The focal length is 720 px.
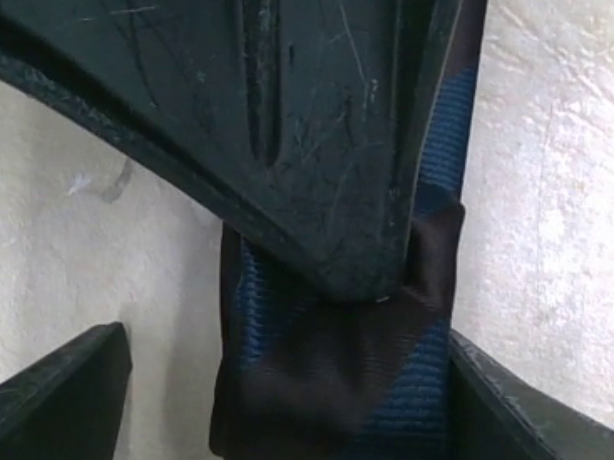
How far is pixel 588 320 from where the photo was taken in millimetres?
156

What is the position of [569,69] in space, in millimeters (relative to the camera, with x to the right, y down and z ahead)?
(58, -35, 158)

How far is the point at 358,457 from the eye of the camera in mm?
117

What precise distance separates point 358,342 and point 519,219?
0.192 ft

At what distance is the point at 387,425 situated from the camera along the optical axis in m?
0.115

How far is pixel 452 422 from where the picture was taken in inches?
4.71

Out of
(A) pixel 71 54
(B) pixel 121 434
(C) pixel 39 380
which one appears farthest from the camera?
(B) pixel 121 434

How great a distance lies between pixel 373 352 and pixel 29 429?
0.172 ft

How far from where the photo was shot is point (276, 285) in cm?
11.7

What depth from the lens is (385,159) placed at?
0.100m

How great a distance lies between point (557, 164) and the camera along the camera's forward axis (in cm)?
15.7

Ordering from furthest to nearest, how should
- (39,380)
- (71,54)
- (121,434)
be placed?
(121,434) → (39,380) → (71,54)

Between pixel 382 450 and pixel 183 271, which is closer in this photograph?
pixel 382 450

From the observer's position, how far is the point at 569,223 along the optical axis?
157 mm

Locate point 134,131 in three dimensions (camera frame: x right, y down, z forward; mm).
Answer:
(-22, -12, 91)

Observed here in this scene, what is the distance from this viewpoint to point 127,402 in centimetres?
15.4

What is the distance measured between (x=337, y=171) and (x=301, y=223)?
0.41 inches

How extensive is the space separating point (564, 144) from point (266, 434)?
91 mm

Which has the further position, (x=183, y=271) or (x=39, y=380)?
(x=183, y=271)

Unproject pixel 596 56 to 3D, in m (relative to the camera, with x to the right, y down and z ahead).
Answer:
(0.064, -0.038, 0.159)

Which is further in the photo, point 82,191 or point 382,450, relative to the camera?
point 82,191

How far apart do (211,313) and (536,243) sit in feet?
0.235

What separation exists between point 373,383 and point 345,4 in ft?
0.196
